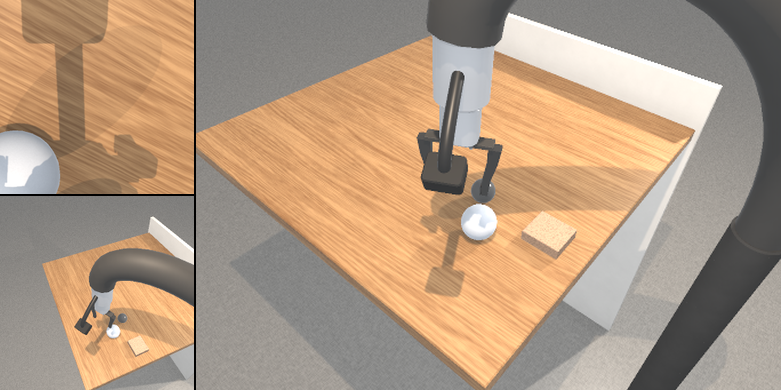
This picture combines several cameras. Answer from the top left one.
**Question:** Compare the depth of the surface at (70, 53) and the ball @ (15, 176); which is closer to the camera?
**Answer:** the ball @ (15, 176)

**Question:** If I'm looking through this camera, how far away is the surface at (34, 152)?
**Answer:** 21.4 centimetres

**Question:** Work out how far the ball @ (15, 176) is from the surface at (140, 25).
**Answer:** 11.8 centimetres

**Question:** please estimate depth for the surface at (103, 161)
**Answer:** 26.8 centimetres

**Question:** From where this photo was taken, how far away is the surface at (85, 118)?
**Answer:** 25.4 centimetres

